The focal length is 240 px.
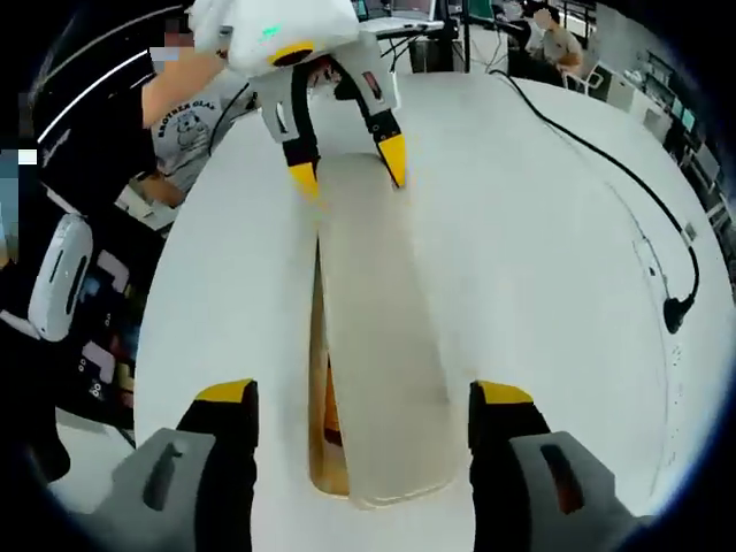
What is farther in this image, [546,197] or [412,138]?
[412,138]

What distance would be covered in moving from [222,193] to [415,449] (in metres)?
0.34

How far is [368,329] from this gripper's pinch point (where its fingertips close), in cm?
3.7

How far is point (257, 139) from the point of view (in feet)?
1.06

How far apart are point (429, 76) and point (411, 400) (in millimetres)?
509

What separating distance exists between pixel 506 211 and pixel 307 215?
0.17 meters

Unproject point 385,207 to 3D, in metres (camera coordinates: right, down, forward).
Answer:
(0.014, -0.046, 0.161)

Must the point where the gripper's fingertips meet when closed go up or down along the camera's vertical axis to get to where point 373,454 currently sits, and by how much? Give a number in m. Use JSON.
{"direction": "down", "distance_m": 0.019}

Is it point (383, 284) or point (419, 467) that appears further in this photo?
point (383, 284)

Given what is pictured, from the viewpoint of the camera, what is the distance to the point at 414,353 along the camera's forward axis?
107mm

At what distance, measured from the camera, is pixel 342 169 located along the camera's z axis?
174 mm

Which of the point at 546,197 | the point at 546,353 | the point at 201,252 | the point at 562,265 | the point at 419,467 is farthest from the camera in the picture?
the point at 201,252

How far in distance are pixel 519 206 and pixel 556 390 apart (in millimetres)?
148

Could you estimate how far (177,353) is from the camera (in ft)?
0.57

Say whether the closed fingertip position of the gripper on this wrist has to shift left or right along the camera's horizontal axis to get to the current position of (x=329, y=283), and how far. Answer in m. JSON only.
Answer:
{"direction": "left", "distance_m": 0.030}

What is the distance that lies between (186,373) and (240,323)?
0.265 feet

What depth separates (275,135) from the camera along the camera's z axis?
6.11 inches

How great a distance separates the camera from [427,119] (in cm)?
25.3

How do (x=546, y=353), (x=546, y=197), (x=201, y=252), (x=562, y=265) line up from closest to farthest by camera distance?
(x=546, y=353) → (x=562, y=265) → (x=546, y=197) → (x=201, y=252)

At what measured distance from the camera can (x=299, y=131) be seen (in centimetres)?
15.6

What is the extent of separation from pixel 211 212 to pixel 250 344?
0.20 m

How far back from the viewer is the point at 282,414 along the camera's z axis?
0.14m

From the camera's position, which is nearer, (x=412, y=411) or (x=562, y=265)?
(x=412, y=411)

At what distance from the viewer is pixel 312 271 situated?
181mm

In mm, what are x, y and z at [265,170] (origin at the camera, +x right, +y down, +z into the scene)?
(-126, -131, 266)

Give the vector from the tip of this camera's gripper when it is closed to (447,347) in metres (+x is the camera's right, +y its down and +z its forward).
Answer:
(0.039, -0.011, 0.009)

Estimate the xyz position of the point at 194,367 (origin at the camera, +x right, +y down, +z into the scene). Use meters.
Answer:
(-0.150, 0.082, 0.163)
